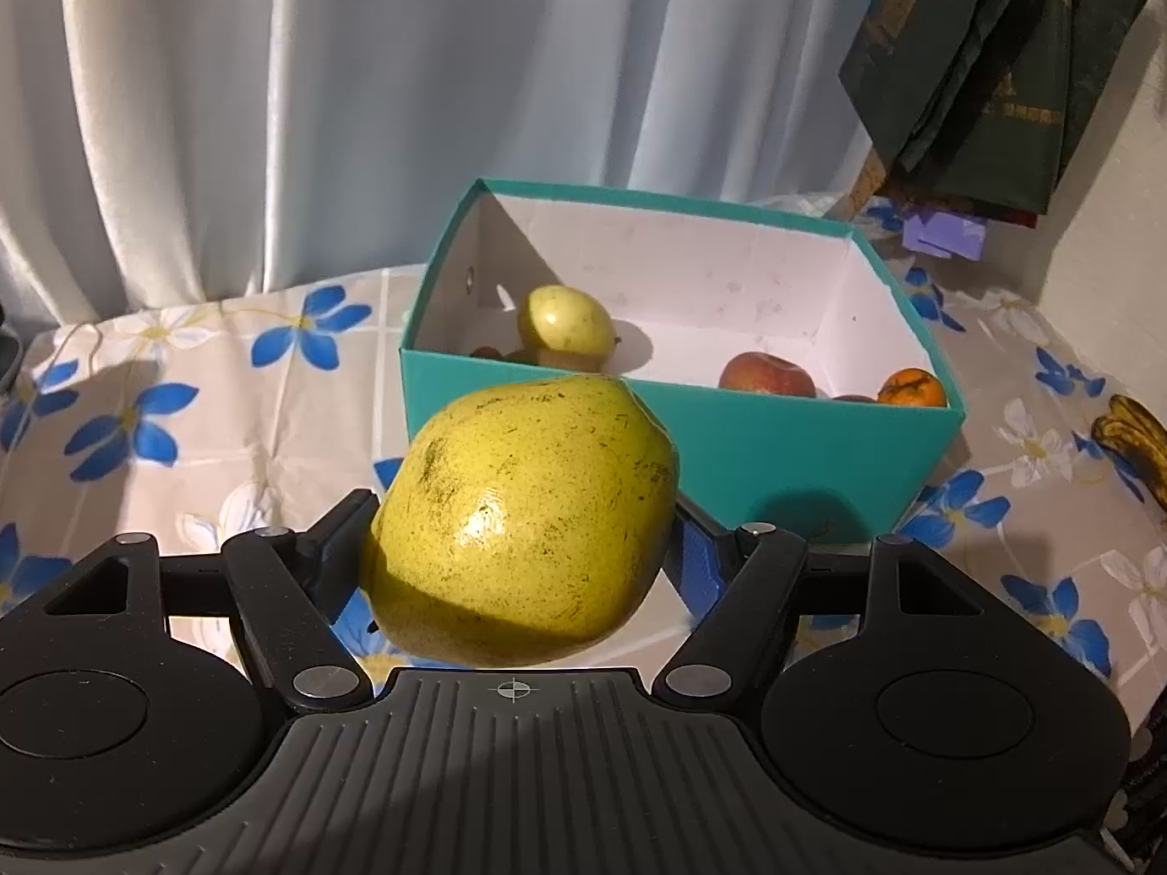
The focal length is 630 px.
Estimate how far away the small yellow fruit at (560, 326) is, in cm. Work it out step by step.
True size ≈ 6.4 cm
Edge pixels: (519, 320), (616, 334)
Size in pixels = √((616 − 519)² + (334 − 320)²) = 98 px
Depth = focal length × true size / size in pixels = 630 × 6.4 / 98 = 41.1 cm
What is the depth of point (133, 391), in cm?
39.9
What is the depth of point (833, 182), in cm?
68.2
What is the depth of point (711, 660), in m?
0.064
